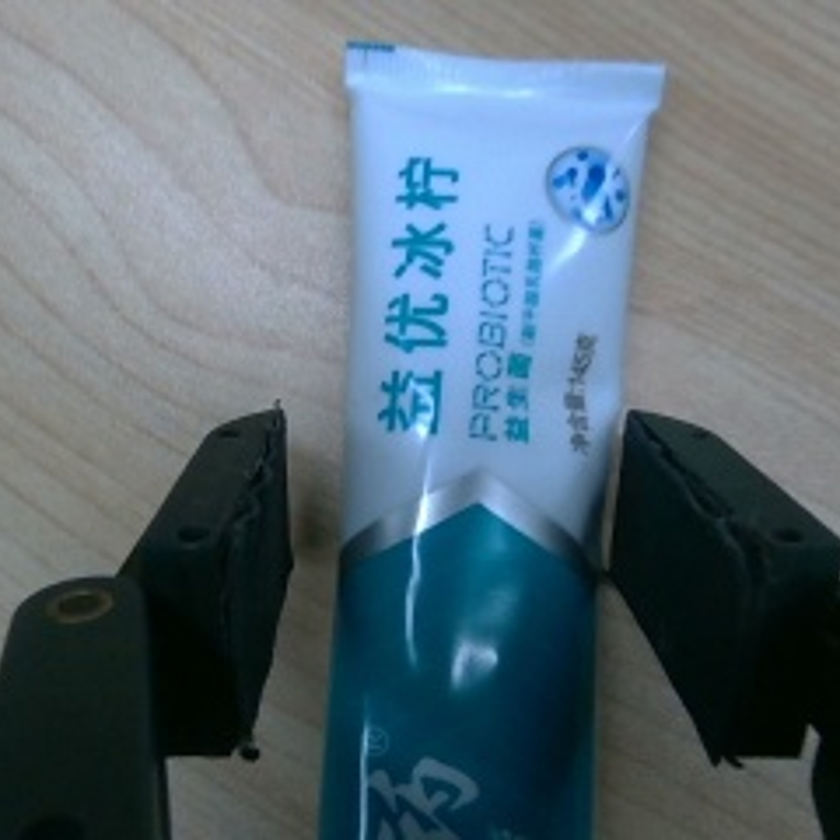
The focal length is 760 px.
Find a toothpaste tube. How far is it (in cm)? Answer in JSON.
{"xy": [498, 141], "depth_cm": 10.4}
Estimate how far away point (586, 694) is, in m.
0.088
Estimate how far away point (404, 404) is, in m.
0.096
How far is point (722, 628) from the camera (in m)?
0.071
